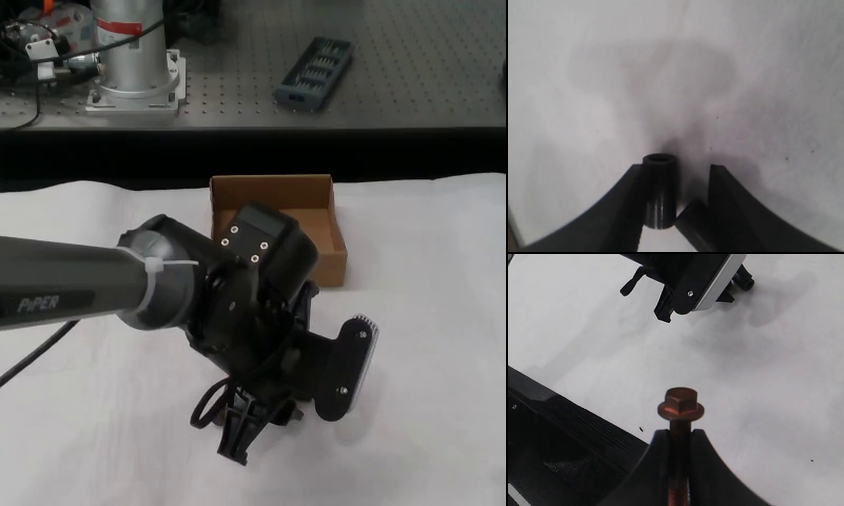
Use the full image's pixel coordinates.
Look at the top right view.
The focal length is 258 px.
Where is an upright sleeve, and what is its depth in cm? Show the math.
Pixel: (660, 189)
Endpoints: (660, 153), (660, 229)
Size in the image = 229 - 153 = 76 px
Physical size ~ 3.4 cm
Distance from the camera = focal length * physical size / size in the image = 258 * 3.4 / 76 = 11.5 cm
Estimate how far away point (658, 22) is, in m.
0.123
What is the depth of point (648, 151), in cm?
13.5
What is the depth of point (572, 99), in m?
0.149
